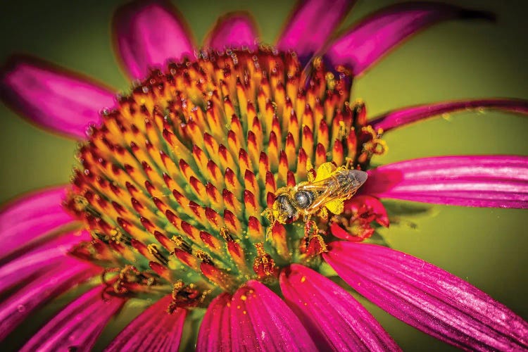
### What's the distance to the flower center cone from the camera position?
6.7 centimetres

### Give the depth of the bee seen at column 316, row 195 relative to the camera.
6.3 centimetres

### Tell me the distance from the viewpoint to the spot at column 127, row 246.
6.8 centimetres

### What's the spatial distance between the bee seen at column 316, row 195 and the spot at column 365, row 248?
0.7 centimetres

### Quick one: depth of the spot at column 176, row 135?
7.2 centimetres

